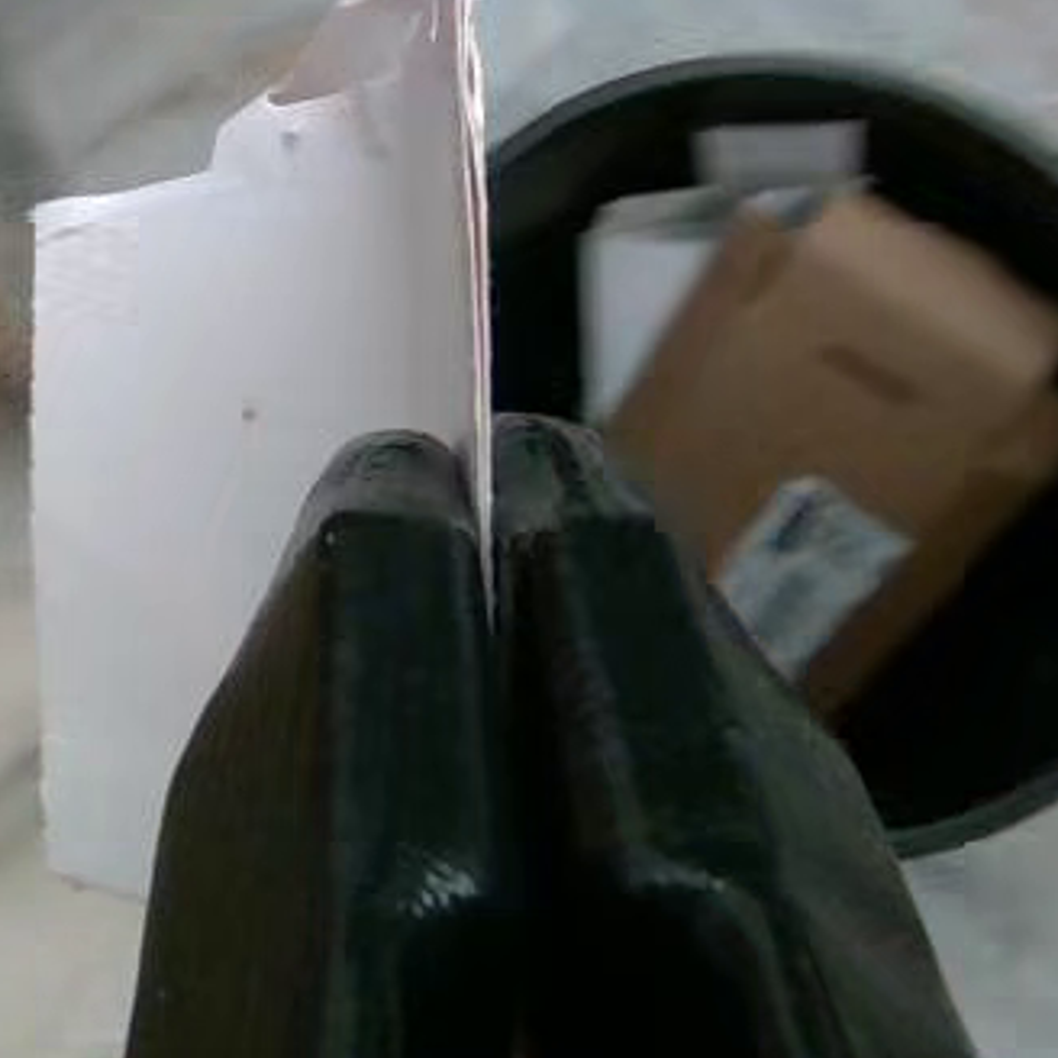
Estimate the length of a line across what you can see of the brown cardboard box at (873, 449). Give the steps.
Real size ~ 15.3 cm
Edge pixels: (695, 292), (983, 546)
Size in pixels = sqrt((983 - 695)**2 + (546 - 292)**2) = 384 px
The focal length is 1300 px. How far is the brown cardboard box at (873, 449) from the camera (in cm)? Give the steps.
Distance = focal length * real size / size in pixels = 1300 * 15.3 / 384 = 51.8 cm
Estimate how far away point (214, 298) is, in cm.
14.9
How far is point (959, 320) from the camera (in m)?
0.489
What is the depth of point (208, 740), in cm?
6.8
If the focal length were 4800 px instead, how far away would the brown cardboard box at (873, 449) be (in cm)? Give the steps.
Distance = focal length * real size / size in pixels = 4800 * 15.3 / 384 = 191.2 cm
